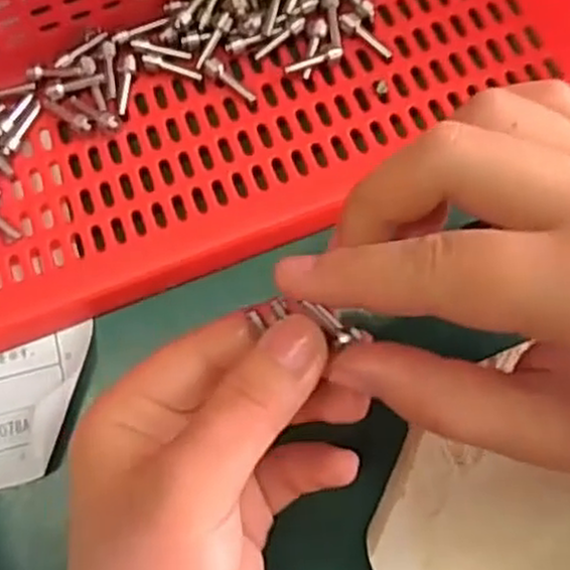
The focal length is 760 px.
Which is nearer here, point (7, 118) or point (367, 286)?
point (367, 286)

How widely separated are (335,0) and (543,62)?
78 millimetres

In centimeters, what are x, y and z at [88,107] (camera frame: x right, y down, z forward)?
(-7.2, -6.6, 27.3)

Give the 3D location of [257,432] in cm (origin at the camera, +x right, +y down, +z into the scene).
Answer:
(-0.7, 3.6, 19.1)

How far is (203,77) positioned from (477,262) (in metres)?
0.146

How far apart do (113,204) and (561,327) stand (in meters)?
0.159

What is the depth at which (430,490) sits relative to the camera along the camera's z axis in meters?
0.254

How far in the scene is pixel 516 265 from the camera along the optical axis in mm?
167

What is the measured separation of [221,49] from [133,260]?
84mm

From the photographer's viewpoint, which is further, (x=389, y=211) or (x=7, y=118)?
(x=7, y=118)

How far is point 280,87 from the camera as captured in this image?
27.5 centimetres

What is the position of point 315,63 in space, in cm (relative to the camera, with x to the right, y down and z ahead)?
(1.1, -8.0, 27.1)

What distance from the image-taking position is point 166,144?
0.271 metres

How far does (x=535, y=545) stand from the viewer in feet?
0.839

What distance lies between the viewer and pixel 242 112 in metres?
0.272

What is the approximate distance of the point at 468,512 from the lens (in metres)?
0.255

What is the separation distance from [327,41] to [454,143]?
114mm

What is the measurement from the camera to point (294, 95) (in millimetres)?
274

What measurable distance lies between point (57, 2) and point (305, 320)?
15.2cm

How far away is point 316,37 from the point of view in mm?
274

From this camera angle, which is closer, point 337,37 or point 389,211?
point 389,211
